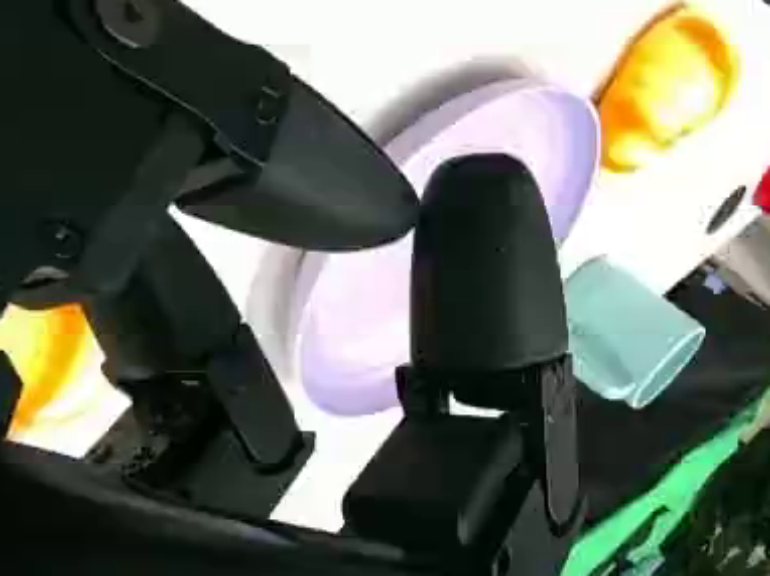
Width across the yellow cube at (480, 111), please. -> This photo doesn't show any yellow cube.
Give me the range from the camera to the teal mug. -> about 563 millimeters
